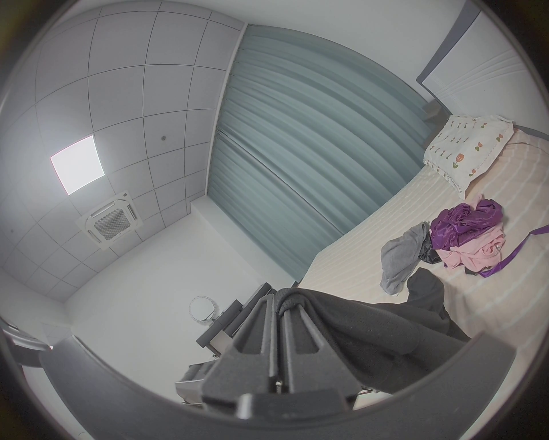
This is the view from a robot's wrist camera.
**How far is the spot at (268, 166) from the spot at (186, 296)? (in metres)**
~2.72 meters

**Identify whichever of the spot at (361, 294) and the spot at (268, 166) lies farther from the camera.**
The spot at (268, 166)

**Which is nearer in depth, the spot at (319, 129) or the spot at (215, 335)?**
The spot at (319, 129)

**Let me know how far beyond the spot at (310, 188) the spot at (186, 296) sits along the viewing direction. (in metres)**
~0.55 meters

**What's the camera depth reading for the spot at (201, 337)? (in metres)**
~1.79 meters

